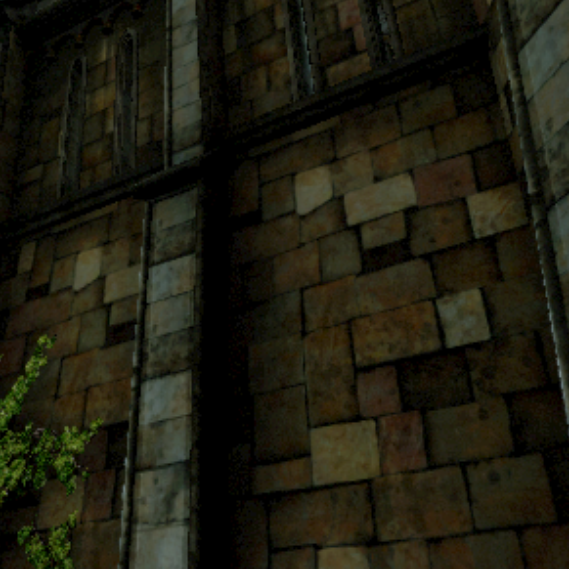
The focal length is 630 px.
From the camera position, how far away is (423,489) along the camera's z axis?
4802 millimetres

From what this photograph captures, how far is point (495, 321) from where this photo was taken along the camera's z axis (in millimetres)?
4922

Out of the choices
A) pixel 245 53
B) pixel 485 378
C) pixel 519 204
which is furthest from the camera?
pixel 245 53

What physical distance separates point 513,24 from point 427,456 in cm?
319

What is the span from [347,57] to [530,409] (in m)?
4.20

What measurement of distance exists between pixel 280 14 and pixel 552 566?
634 cm

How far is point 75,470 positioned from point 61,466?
0.24m

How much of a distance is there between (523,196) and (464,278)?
33.8 inches

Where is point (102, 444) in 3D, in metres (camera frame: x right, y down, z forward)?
(-1.77, 1.52, 6.56)

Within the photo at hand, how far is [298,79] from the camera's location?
699 cm

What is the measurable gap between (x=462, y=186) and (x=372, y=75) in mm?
1658

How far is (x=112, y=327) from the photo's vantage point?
280 inches

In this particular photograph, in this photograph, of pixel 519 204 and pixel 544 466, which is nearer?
pixel 544 466

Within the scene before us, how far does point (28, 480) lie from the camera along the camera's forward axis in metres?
6.71

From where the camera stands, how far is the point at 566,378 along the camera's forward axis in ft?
10.4

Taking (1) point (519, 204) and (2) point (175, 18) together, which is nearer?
(1) point (519, 204)

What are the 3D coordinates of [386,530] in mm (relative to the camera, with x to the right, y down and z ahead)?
(769, 1766, 4846)

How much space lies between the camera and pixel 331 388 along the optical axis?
5.47m

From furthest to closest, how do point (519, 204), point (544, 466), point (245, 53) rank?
point (245, 53) → point (519, 204) → point (544, 466)

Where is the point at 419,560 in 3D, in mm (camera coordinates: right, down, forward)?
(972, 1900, 4663)

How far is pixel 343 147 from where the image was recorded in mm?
6326

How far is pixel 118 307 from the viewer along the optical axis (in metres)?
7.17

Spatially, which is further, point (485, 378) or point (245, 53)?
point (245, 53)
